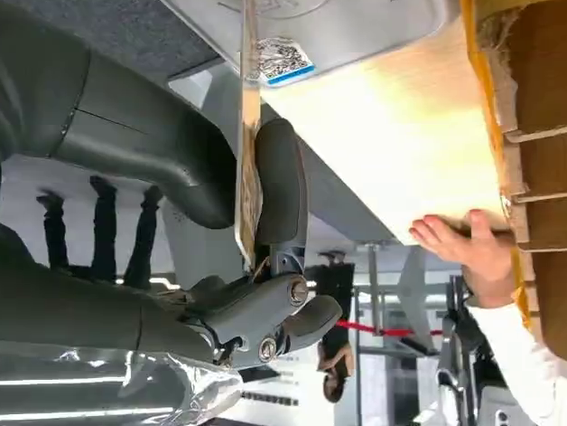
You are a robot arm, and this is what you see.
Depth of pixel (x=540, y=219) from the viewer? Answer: Roughly 142mm from the viewpoint.
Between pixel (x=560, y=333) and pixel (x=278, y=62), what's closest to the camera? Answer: Pixel (x=278, y=62) sits closer.
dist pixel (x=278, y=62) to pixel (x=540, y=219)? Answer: It's about 109mm.
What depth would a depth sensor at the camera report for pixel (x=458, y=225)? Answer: 502mm or so.
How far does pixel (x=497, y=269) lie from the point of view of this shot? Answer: Somewhere near 523mm.
